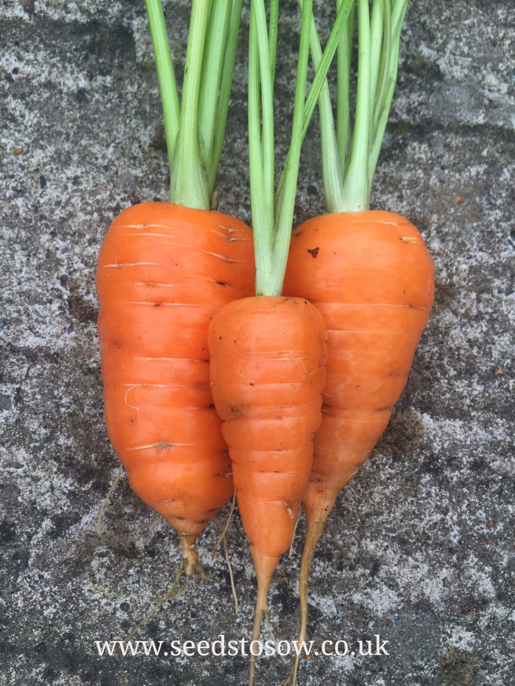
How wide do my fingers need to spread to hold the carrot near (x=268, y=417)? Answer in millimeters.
43 mm
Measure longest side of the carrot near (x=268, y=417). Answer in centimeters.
17 cm
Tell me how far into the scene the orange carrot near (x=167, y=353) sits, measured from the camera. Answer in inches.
11 in
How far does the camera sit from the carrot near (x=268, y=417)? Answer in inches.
10 in
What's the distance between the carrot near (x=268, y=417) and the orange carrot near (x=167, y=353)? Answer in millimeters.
54 mm
